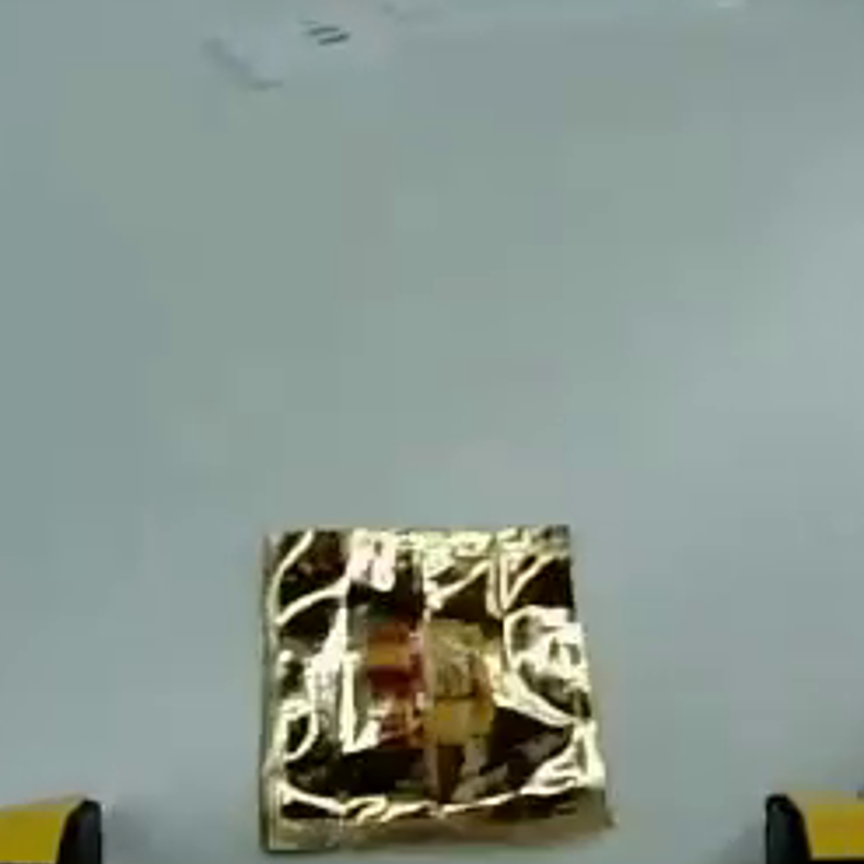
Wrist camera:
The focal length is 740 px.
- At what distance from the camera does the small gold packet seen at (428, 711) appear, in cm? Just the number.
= 13.3
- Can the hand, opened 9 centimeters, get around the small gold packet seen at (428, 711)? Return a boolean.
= true
